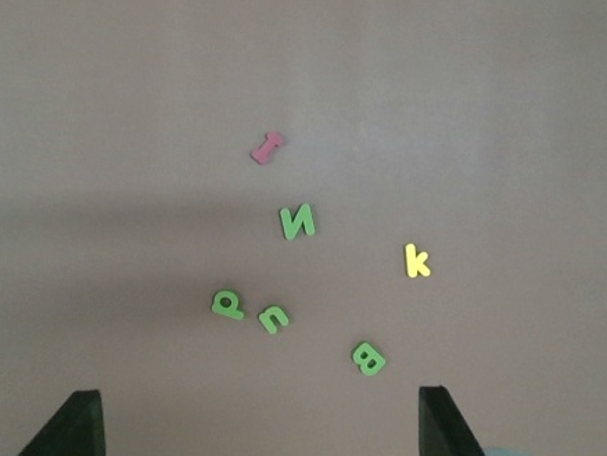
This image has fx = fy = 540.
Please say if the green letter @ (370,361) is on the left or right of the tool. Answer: Relative to my fingers, the green letter @ (370,361) is on my right.
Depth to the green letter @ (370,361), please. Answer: The depth of the green letter @ (370,361) is 53.3 cm.
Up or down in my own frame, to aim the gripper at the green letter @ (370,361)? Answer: To aim directly at the green letter @ (370,361), the end effector must shift, in its own frame, down.
